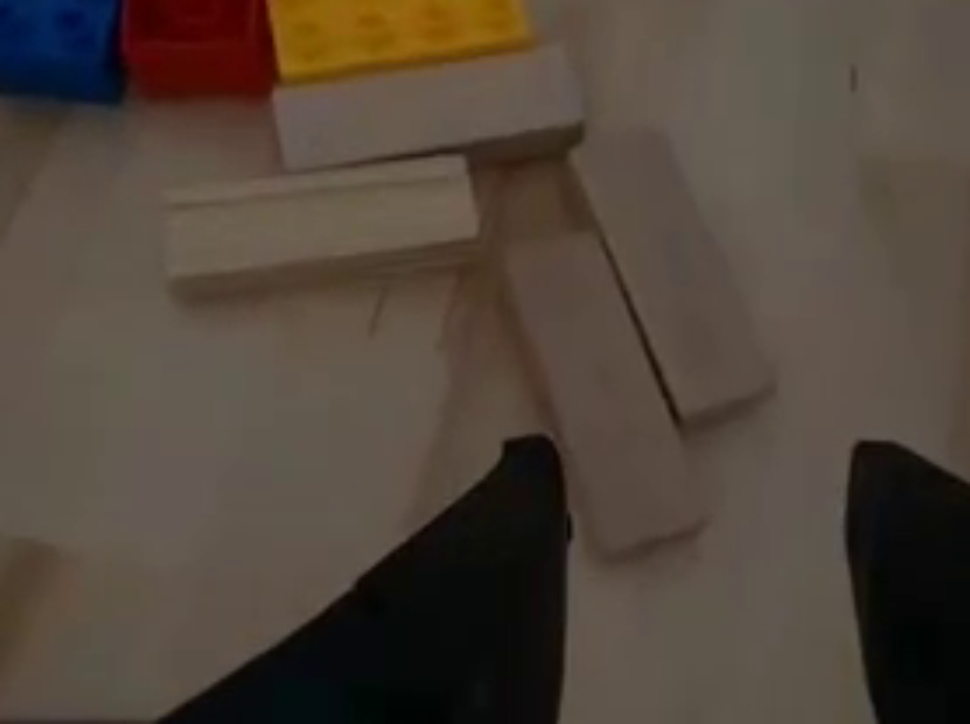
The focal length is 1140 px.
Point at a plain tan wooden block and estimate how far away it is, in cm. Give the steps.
Pixel: (621, 452)
Endpoints: (550, 240), (650, 542)
Size in pixels = sqrt((650 - 550)**2 + (542 - 240)**2) = 318 px
Physical size ~ 7.5 cm
Distance from the camera = focal length * physical size / size in pixels = 1140 * 7.5 / 318 = 26.9 cm
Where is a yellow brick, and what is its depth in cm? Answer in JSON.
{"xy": [379, 8], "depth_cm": 28.9}
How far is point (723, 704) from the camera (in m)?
0.251
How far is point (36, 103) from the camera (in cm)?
28.7
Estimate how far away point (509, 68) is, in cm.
29.1
